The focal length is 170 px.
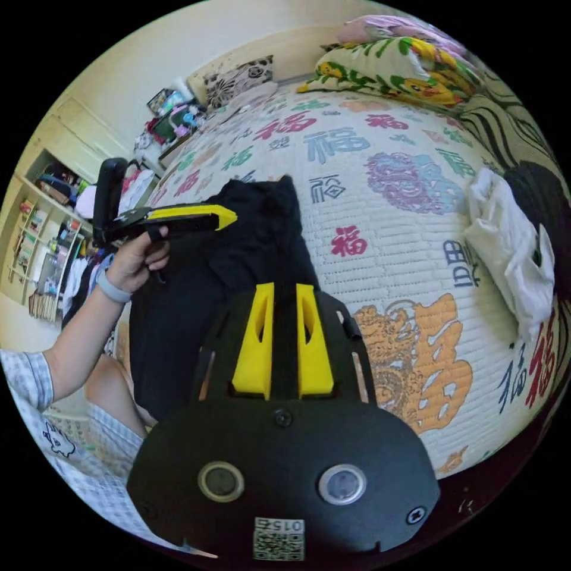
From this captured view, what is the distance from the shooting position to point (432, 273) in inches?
5.41

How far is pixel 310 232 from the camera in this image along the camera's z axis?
0.663ft

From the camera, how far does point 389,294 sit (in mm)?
150

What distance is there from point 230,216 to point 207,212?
30mm

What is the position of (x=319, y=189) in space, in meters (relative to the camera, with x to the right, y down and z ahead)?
(0.050, -0.149, 0.217)

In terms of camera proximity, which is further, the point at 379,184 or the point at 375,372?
the point at 379,184

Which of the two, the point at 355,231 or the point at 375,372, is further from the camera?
the point at 355,231

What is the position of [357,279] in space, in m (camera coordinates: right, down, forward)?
(0.075, -0.012, 0.166)

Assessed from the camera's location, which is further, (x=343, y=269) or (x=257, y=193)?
(x=257, y=193)

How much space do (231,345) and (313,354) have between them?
38 millimetres

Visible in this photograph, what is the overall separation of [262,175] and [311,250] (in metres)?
0.204

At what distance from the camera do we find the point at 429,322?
0.127 m

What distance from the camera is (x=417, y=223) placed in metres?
0.155

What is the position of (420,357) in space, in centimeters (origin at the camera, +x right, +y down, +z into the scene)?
(13.1, 6.5, 12.2)

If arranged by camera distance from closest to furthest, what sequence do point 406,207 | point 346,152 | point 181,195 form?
point 406,207, point 346,152, point 181,195

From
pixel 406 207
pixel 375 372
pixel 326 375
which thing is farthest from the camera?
pixel 406 207

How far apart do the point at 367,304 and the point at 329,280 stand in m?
0.048

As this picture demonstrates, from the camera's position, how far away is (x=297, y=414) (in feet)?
0.149

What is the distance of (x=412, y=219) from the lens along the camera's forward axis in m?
0.159

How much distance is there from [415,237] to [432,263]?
0.121 ft

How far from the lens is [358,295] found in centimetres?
16.1

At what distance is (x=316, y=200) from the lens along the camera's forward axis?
8.40 inches

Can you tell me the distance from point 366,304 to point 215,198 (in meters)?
0.328
